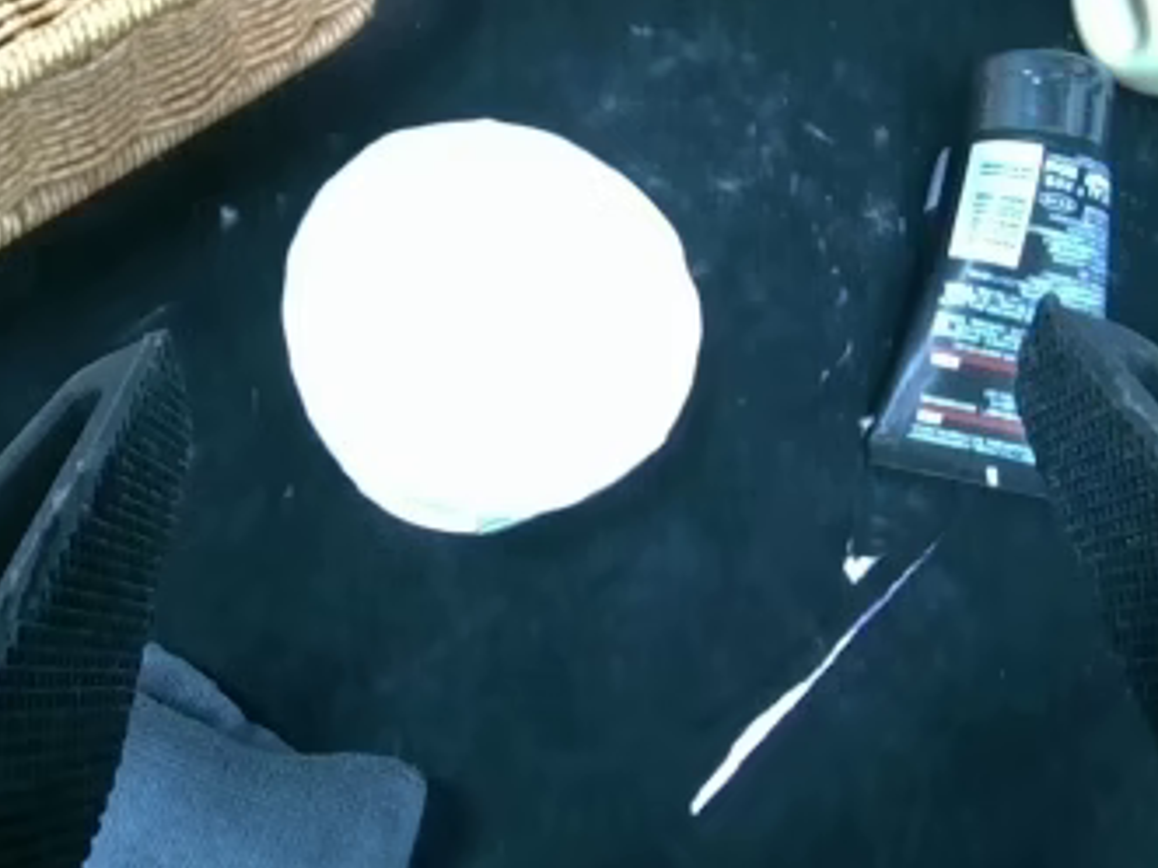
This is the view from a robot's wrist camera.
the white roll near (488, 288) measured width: 10.4 centimetres.
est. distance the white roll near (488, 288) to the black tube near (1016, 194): 16.1 centimetres.
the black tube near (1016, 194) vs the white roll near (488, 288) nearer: The white roll.
